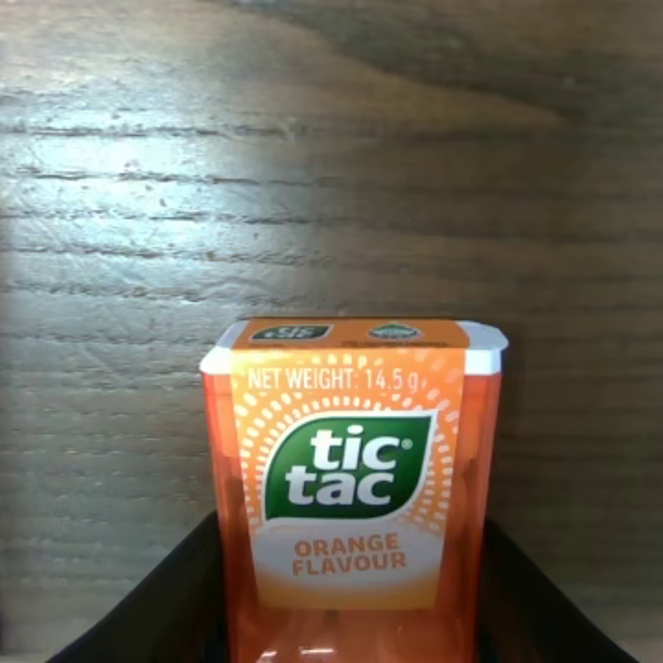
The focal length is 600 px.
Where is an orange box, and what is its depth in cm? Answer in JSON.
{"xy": [354, 398], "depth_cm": 7.1}
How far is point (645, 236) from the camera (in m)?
0.09
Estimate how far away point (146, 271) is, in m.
0.09
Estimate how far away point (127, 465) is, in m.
0.10
